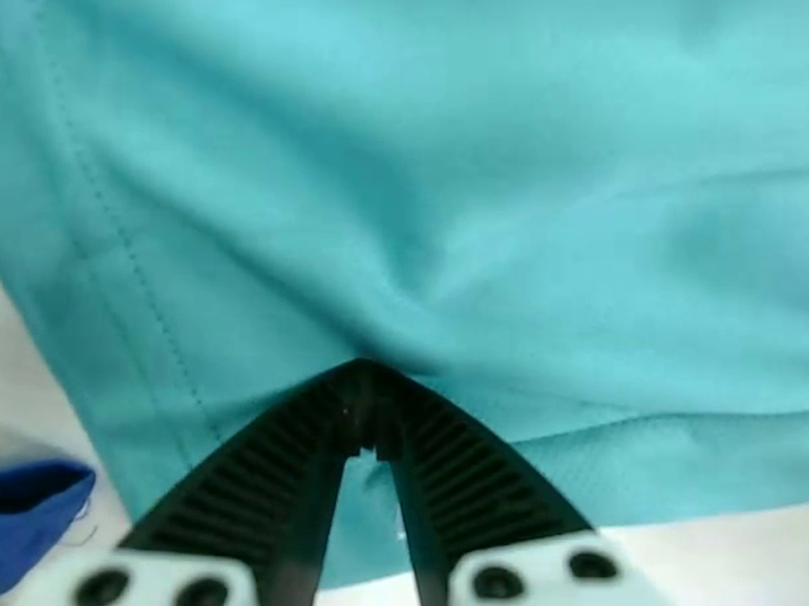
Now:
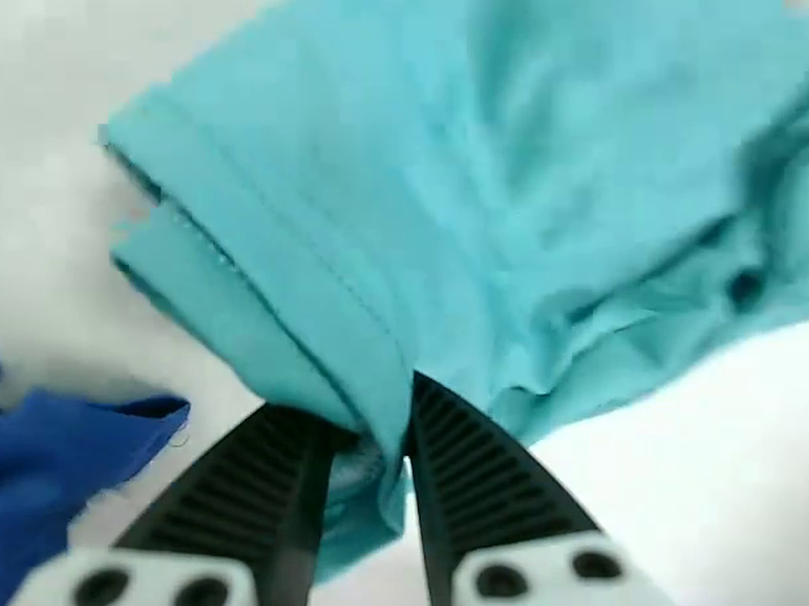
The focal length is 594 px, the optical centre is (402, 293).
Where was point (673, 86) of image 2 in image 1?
out of view
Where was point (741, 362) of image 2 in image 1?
out of view
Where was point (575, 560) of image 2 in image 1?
on the gripper
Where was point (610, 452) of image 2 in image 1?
[793, 549]
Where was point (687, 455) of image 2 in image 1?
out of view
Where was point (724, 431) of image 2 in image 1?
out of view
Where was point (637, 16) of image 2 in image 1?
out of view
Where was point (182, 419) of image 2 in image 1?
[75, 508]
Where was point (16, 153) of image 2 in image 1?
out of view
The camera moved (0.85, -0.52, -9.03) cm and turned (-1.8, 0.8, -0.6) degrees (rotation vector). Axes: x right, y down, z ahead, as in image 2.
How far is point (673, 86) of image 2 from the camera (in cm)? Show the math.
In image 1: out of view, so can't triangulate
Depth ≈ 17.3 cm
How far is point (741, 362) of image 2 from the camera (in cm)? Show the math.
In image 1: out of view, so can't triangulate
Depth ≈ 21.6 cm
